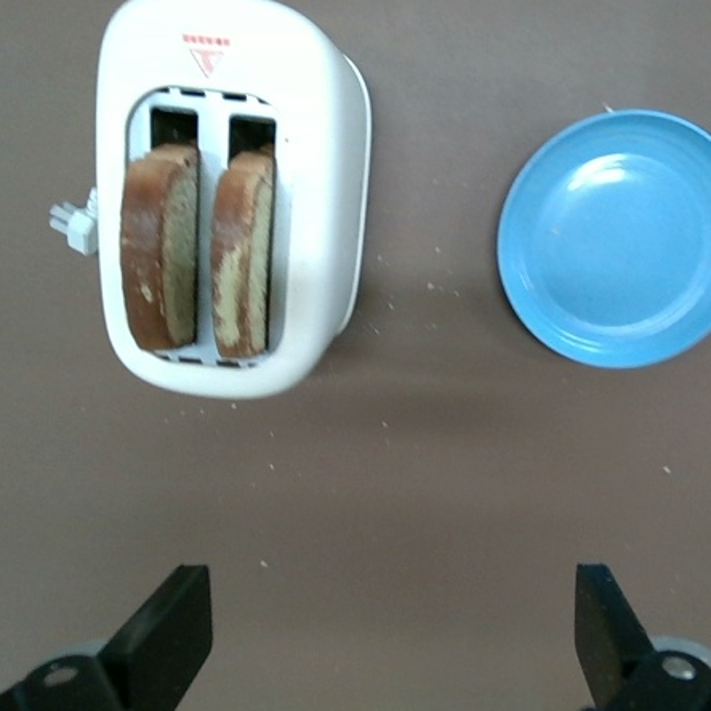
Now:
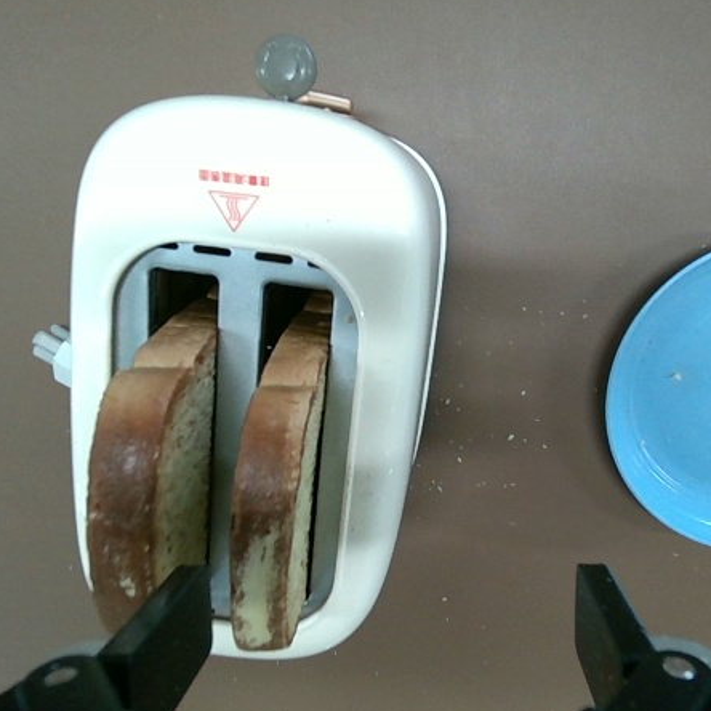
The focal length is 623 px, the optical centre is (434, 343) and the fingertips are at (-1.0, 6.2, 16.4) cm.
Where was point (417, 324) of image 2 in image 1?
[335, 151]
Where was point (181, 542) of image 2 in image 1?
[179, 288]
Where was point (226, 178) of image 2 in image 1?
[201, 40]
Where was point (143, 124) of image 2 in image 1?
[142, 4]
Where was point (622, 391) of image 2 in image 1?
[511, 243]
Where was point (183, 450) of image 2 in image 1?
[178, 219]
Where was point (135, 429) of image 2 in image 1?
[148, 191]
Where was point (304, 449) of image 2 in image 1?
[256, 205]
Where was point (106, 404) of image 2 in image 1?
[129, 173]
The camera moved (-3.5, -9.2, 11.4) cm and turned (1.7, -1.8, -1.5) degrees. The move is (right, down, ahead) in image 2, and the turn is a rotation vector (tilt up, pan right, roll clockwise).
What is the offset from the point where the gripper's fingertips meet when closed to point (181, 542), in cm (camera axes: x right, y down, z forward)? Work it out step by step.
Same point in image 1: (179, 288)
Lens distortion: small
Without the rotation = (179, 288) rotated by (-1.7, 1.8, 1.5) degrees = (203, 301)
Parallax in y = 301 - 542 = -241 px
Pixels from centre = 301 - 343 = -42 px
Depth = (focal length * move down - pixels from centre * move ahead) / parallax = (623 * (-9.2) - (-42) * 11.4) / (-241) = (-5731.6 - (-478.8)) / (-241) = -5252.8 / (-241) = 21.8 cm
Right of the camera = (x - centre x) * depth / focal length = (181 - 434) * 21.8 / 623 = -8.9 cm
Down from the camera = (y - centre y) * depth / focal length = (542 - 343) * 21.8 / 623 = 7.0 cm
Offset = (right, down, depth) - fingertips = (-8.9, 7.0, 21.8) - (-1.0, 6.2, 16.4) = (-7.9, 0.8, 5.4) cm
Is that point where the fingertips would close? no
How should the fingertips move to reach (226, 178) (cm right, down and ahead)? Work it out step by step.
Same point in image 1: (201, 40)
Lens distortion: small
Without the rotation = (201, 40) rotated by (-1.7, 1.8, 1.5) degrees = (234, 60)
Parallax in y = 60 - 178 = -118 px
Pixels from centre = 60 - 343 = -283 px
Depth = (focal length * move down - pixels from centre * move ahead) / parallax = (623 * (-9.2) - (-283) * 11.4) / (-118) = (-5731.6 - (-3226.2)) / (-118) = -2505.4 / (-118) = 21.2 cm
Right of the camera = (x - centre x) * depth / focal length = (226 - 434) * 21.2 / 623 = -7.1 cm
Down from the camera = (y - centre y) * depth / focal length = (178 - 343) * 21.2 / 623 = -5.6 cm
Offset = (right, down, depth) - fingertips = (-7.1, -5.6, 21.2) - (-1.0, 6.2, 16.4) = (-6.1, -11.8, 4.8) cm
Is that point where the fingertips would close? no
